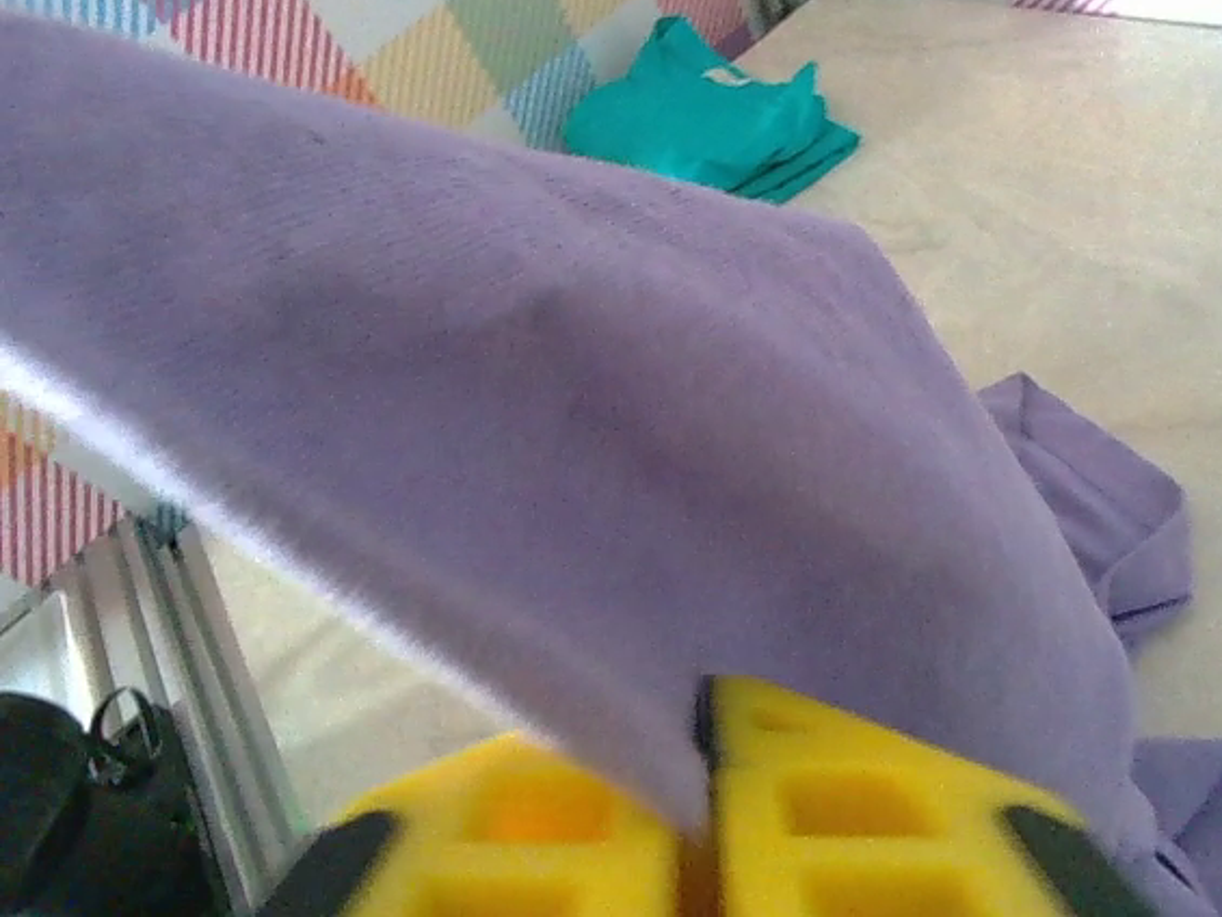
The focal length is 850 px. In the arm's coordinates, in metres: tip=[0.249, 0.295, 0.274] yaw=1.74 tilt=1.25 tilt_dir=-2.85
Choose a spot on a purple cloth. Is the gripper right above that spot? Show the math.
Purple cloth: at (613, 431)
Going straight down, the gripper lands at: (695, 721)
Gap right in the picture ~ 0.002 m
Gap up in the picture ~ 0.018 m
Picture right, in the arm's axes = (cos(yaw), sin(yaw)) = (cos(1.74), sin(1.74)) = (-0.168, 0.986)
Picture up, in the arm's axes = (-sin(yaw), cos(yaw)) = (-0.986, -0.168)
Move = gap right * picture right + gap up * picture up = 0.002 * (-0.168, 0.986) + 0.018 * (-0.986, -0.168) = (-0.018, -0.001) m
Target = tip + move = (0.249, 0.295) + (-0.018, -0.001) = (0.231, 0.294) m
Distance to move = sqrt((-0.018)**2 + (-0.001)**2) = 0.018 m
Lined up (within 0.02 m)? 0.018 < 0.02, so yes
